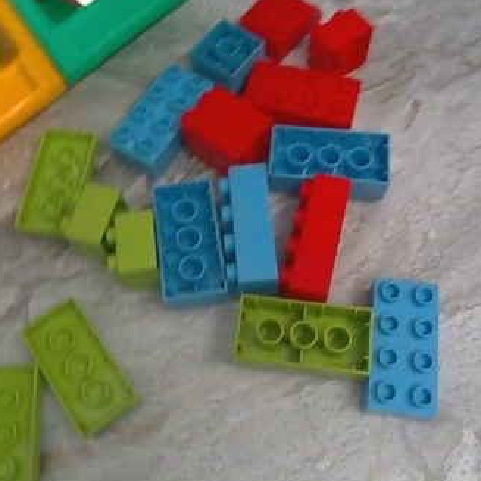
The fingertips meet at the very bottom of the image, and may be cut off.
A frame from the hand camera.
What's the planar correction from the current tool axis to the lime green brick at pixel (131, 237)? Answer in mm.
55 to the left / 48 down

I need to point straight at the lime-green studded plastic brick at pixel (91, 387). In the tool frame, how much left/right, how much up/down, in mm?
73 to the left / 112 down

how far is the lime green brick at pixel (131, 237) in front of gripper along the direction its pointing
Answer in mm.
189

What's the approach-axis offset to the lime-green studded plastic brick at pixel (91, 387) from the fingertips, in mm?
153

